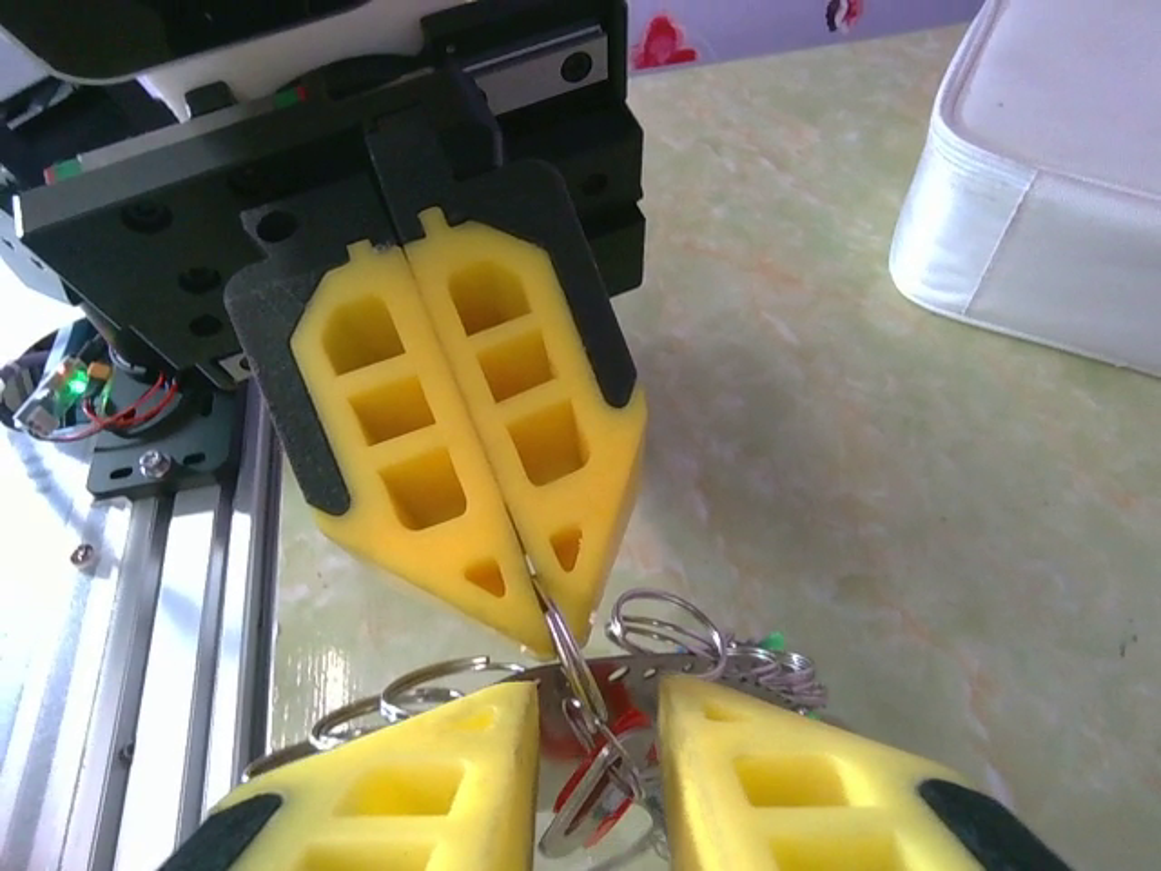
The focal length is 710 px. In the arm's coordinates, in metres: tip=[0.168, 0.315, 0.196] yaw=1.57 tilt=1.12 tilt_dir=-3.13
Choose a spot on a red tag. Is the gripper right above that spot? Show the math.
Red tag: pixel (608, 799)
Going straight down, the gripper lands at: (603, 755)
Offset right in the picture ~ 0.000 m
Offset up in the picture ~ -0.004 m
Picture right, in the arm's axes = (cos(yaw), sin(yaw)) = (cos(1.57), sin(1.57)) = (0.001, 1.000)
Picture up, in the arm's axes = (-sin(yaw), cos(yaw)) = (-1.000, 0.001)
Move = offset right * picture right + offset up * picture up = 0.000 * (0.001, 1.000) + (-0.004) * (-1.000, 0.001) = (0.004, 0.000) m
Goal = tip + move = (0.168, 0.315) + (0.004, 0.000) = (0.172, 0.315) m
Length of the move = sqrt(0.004**2 + 0.000**2) = 0.004 m
Lined up (within 0.02 m)? 0.004 < 0.02, so yes
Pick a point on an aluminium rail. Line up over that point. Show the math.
Aluminium rail: pixel (164, 599)
Going straight down, the gripper lands at: (603, 755)
Offset right in the picture ~ -0.196 m
Offset up in the picture ~ 0.113 m
Picture right, in the arm's axes = (cos(yaw), sin(yaw)) = (cos(1.57), sin(1.57)) = (0.001, 1.000)
Picture up, in the arm's axes = (-sin(yaw), cos(yaw)) = (-1.000, 0.001)
Move = offset right * picture right + offset up * picture up = -0.196 * (0.001, 1.000) + 0.113 * (-1.000, 0.001) = (-0.113, -0.196) m
Goal = tip + move = (0.168, 0.315) + (-0.113, -0.196) = (0.055, 0.119) m
Length of the move = sqrt((-0.113)**2 + (-0.196)**2) = 0.226 m
Lined up before moving (within 0.02 m)? 0.226 >= 0.02, so no
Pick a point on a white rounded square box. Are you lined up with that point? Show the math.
White rounded square box: pixel (1062, 200)
Going straight down, the gripper lands at: (603, 755)
Offset right in the picture ~ 0.211 m
Offset up in the picture ~ 0.245 m
Picture right, in the arm's axes = (cos(yaw), sin(yaw)) = (cos(1.57), sin(1.57)) = (0.001, 1.000)
Picture up, in the arm's axes = (-sin(yaw), cos(yaw)) = (-1.000, 0.001)
Move = offset right * picture right + offset up * picture up = 0.211 * (0.001, 1.000) + 0.245 * (-1.000, 0.001) = (-0.245, 0.211) m
Goal = tip + move = (0.168, 0.315) + (-0.245, 0.211) = (-0.077, 0.526) m
Length of the move = sqrt((-0.245)**2 + 0.211**2) = 0.323 m
Lined up (within 0.02 m)? 0.323 >= 0.02, so no
